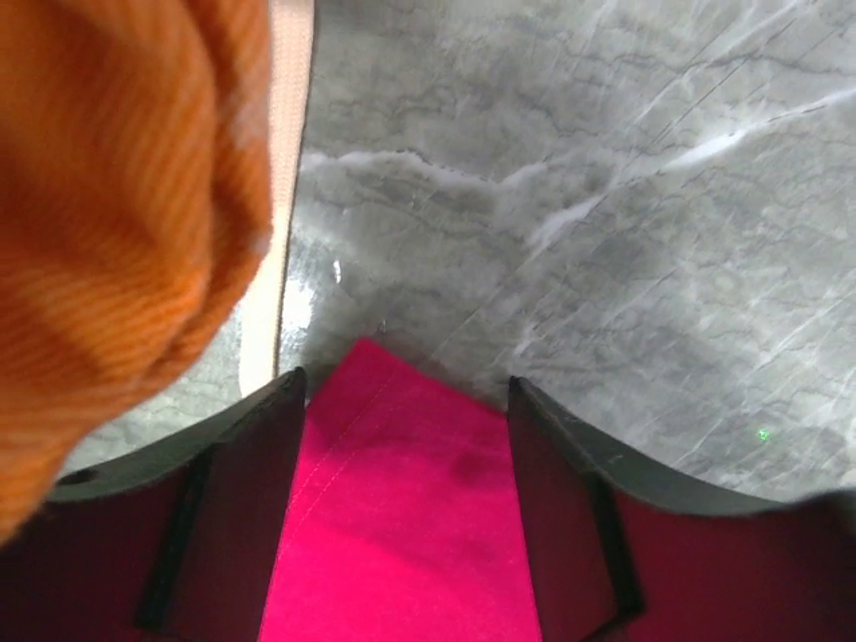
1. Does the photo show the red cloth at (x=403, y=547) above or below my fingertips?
below
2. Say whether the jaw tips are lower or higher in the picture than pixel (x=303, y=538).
higher
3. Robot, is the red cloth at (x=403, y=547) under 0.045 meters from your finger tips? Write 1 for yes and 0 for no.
0
